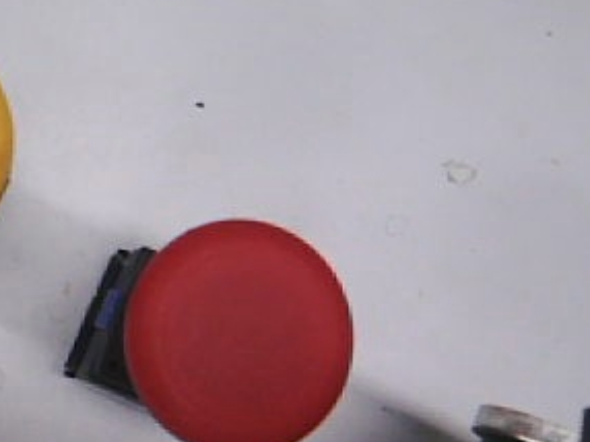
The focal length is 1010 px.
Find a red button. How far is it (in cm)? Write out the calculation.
Pixel: (238, 319)
Endpoints: (126, 338), (351, 338)
Apparent size = 351 - 126 = 225 px
True size: about 3.7 cm
Distance = focal length * true size / apparent size = 1010 * 3.7 / 225 = 16.6 cm
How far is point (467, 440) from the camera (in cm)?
25.7
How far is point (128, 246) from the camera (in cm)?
23.7
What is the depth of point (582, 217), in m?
0.274
